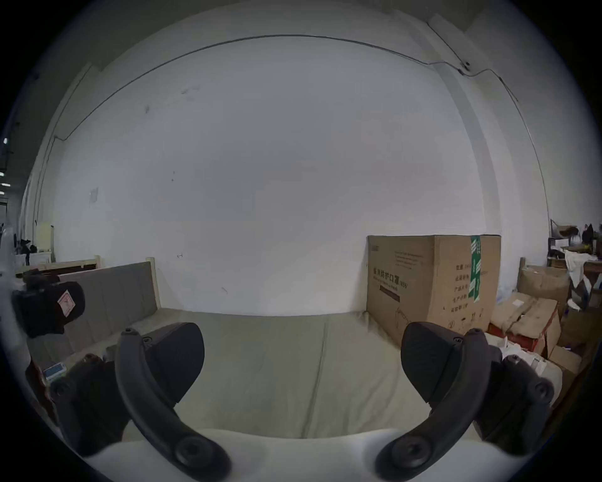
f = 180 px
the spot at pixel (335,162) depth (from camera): 41.8 in.
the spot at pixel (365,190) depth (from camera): 42.3 in.
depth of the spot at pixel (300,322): 38.5 in.
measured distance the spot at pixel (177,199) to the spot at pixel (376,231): 53.9 in.
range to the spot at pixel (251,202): 41.6 in.
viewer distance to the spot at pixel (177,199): 40.7 in.
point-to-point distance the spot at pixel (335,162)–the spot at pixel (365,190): 10.4 in.
